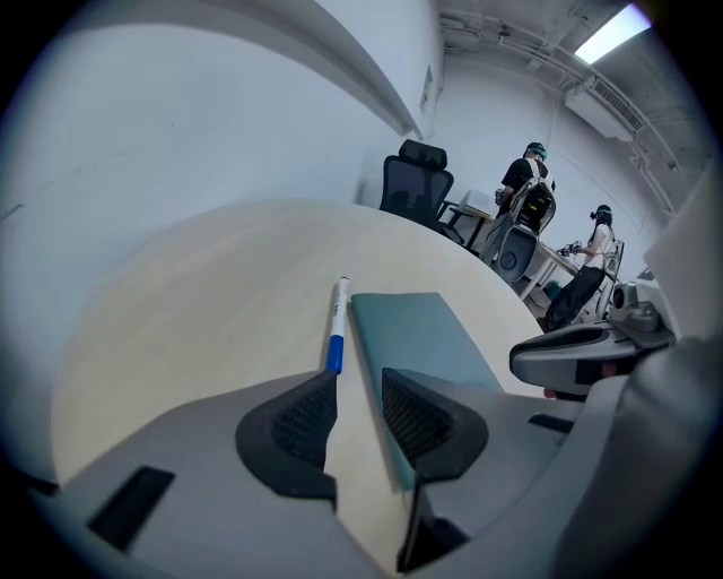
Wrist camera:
1. Check whether pixel (x=321, y=192) lies at a greater depth than pixel (x=358, y=265). Yes or no?
yes
2. Estimate the camera's range to pixel (x=496, y=184). Answer in inches. A rough figure will do. Leave out the unit.
78
3. how far away is pixel (x=432, y=148) from the camera in this shot
Answer in inches. A rough figure will do. Leave out the unit.
40
4. What's the depth of pixel (x=304, y=303) in this frame? Answer in inches. A rough figure will do. Leave out the unit.
9
5. does pixel (x=312, y=283) sit further than 6 inches away from the lens
Yes or no?
yes
6. Compute the depth of pixel (x=356, y=169) in camera coordinates. Answer in inches. A rough figure will do. Leave out the unit.
45
